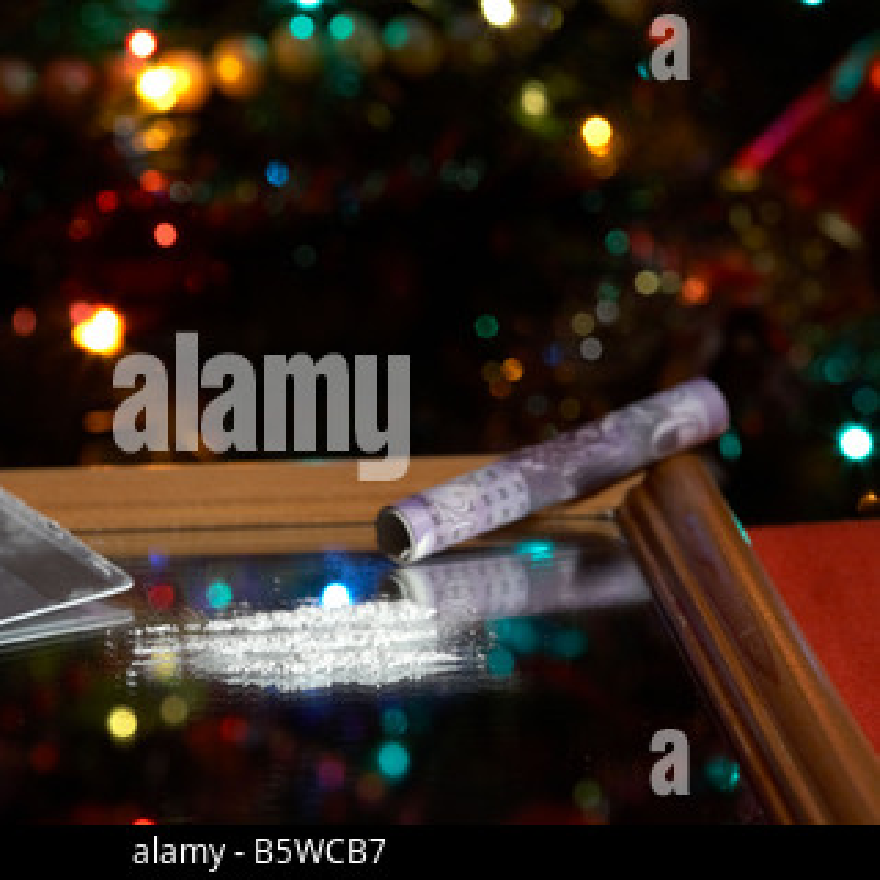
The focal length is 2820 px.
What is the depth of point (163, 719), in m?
0.498
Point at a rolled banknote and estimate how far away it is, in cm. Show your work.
Pixel: (554, 471)
Edge pixels: (378, 543), (724, 400)
Apparent span = √((724 − 378)² + (543 − 400)²) = 374 px
Real span ≈ 8.0 cm
Distance = focal length × real span ÷ apparent span = 2820 × 8.0 ÷ 374 = 60.3 cm
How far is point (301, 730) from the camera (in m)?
0.492
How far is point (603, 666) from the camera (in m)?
0.519
